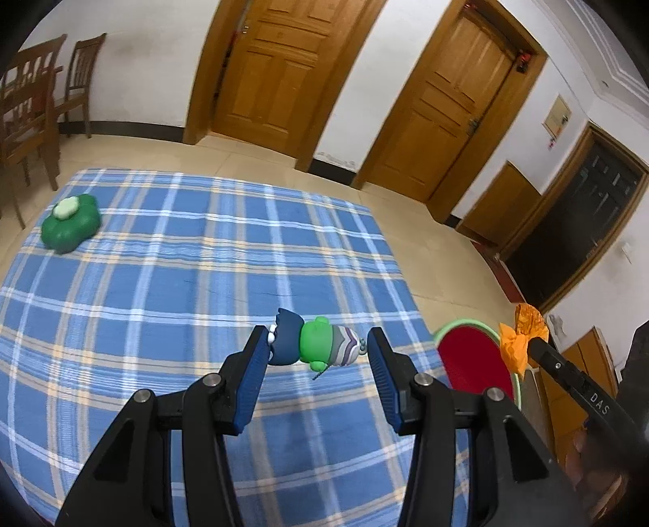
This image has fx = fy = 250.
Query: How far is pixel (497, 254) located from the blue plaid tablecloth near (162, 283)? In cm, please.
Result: 274.0 centimetres.
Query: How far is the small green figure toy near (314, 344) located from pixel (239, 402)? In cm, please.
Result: 5.2 centimetres.
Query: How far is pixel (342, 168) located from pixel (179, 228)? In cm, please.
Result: 166.5 centimetres.
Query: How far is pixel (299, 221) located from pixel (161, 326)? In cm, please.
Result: 24.0 centimetres.
